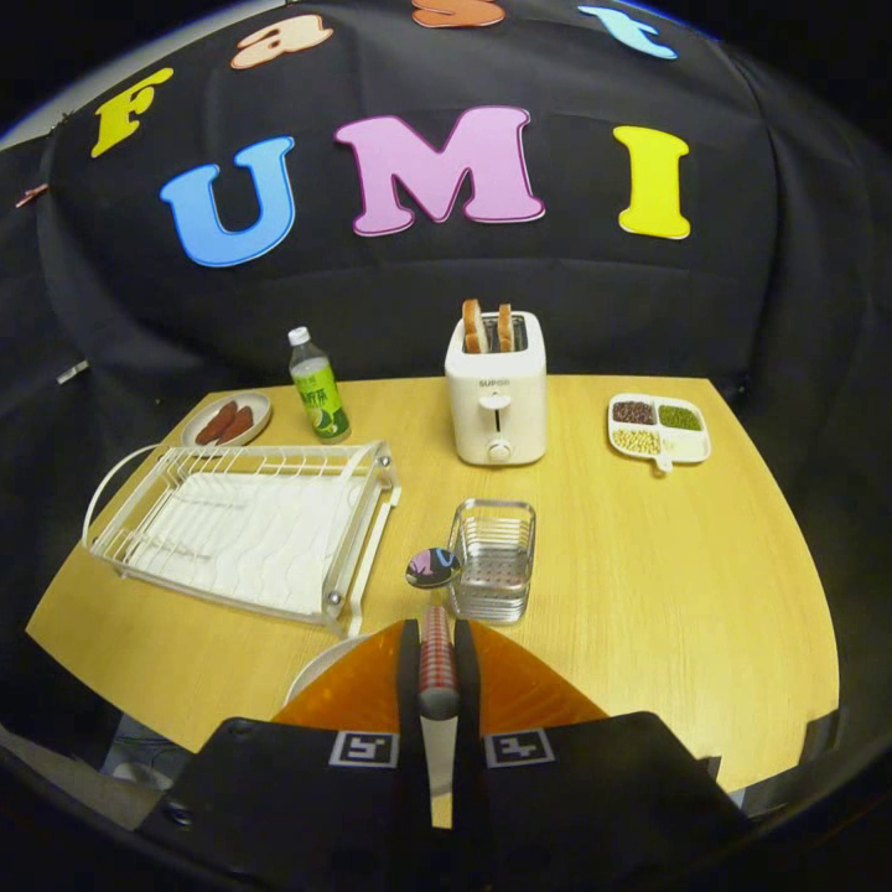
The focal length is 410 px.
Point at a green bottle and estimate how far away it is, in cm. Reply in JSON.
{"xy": [319, 385], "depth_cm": 55.9}
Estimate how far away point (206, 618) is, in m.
0.40
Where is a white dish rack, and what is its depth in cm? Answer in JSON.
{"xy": [245, 527], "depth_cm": 49.9}
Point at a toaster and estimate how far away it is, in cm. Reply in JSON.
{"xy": [496, 387], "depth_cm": 45.5}
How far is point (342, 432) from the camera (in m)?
0.63
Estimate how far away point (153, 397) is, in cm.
91.6
